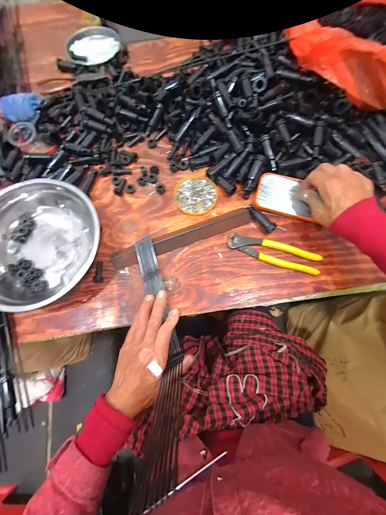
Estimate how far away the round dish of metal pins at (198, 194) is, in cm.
43.0
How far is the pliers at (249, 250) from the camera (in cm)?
39.0
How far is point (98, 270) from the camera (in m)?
0.382
